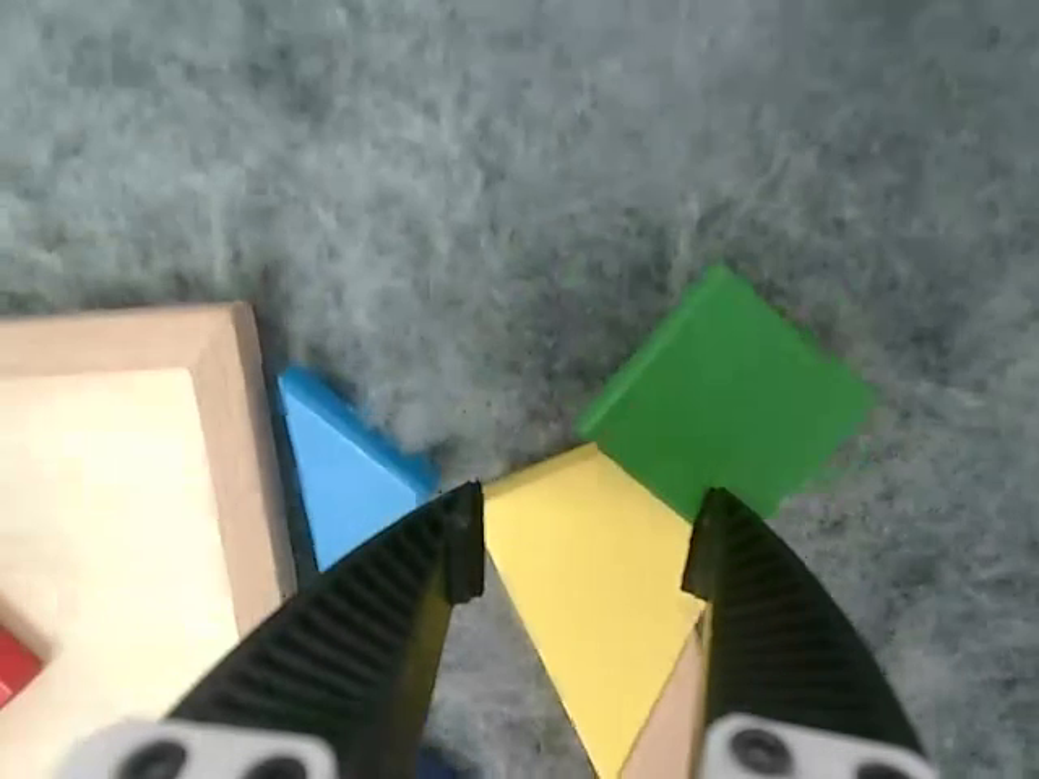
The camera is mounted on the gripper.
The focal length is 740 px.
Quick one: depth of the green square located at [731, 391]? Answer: 12.5 cm
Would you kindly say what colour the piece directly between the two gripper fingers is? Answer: The piece between the gripper fingers is yellow.
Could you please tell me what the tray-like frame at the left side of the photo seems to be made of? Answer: Light-coloured wood
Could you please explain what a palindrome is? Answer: A palindrome is a word or phrase that reads the same forwards and backwards, such as "level".
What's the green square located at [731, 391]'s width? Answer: 3.7 cm
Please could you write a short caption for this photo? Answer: Gripper above colourful geometric pieces
